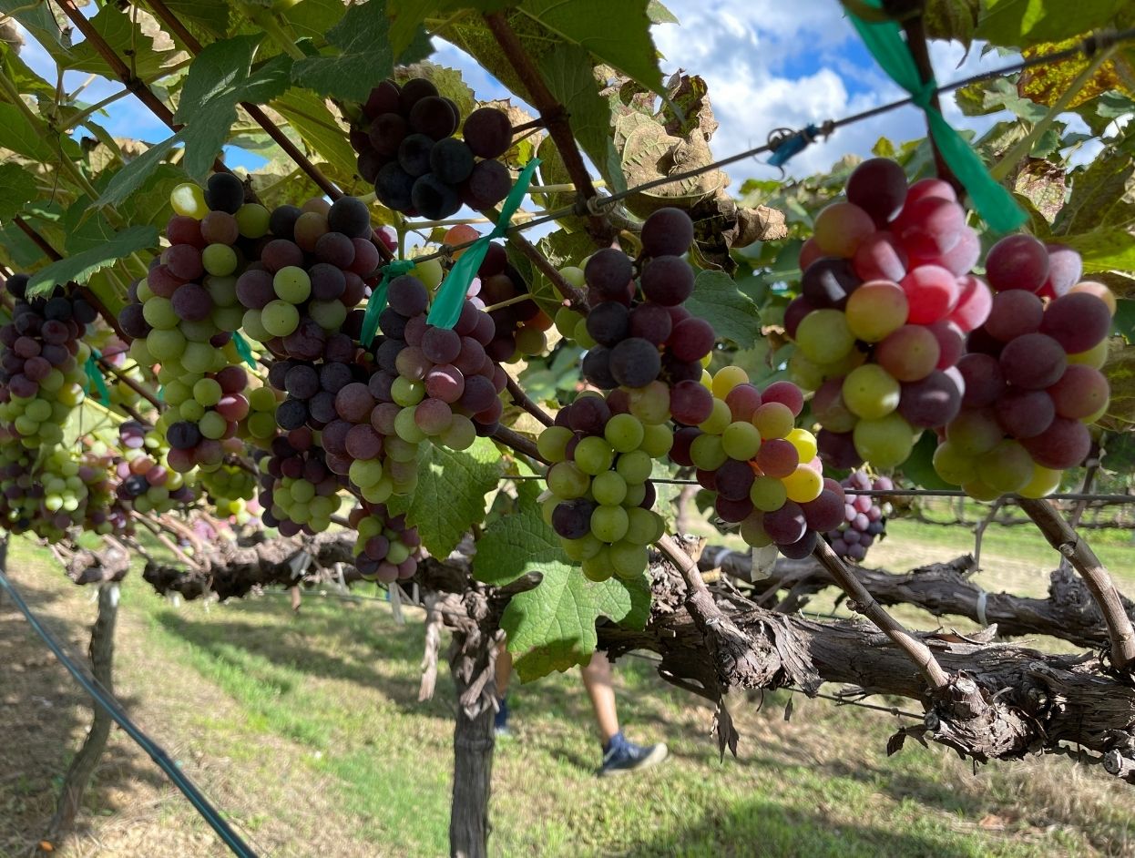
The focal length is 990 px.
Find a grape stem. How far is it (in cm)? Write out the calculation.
Position in the image: (548, 118)
Opposite edges: (496, 12), (609, 240)
Size in the image = √((609 − 496)² + (240 − 12)²) = 254 px
Real size ≈ 13.9 cm
Distance from the camera = focal length × real size ÷ size in the image = 990 × 13.9 ÷ 254 = 54.2 cm
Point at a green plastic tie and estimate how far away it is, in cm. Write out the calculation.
Position in the image: (475, 255)
Opposite edges: (433, 323), (536, 158)
Size in the image = √((536 − 433)² + (323 − 158)²) = 195 px
Real size ≈ 10.3 cm
Distance from the camera = focal length × real size ÷ size in the image = 990 × 10.3 ÷ 195 = 52.3 cm
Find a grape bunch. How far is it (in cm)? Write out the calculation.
Position in the image: (884, 314)
Opposite edges: (866, 460), (900, 167)
Size in the image = √((900 − 866)² + (460 − 167)²) = 295 px
Real size ≈ 11.5 cm
Distance from the camera = focal length × real size ÷ size in the image = 990 × 11.5 ÷ 295 = 38.6 cm
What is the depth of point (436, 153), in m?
0.511
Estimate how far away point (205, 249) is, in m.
0.625
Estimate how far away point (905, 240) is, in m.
0.390
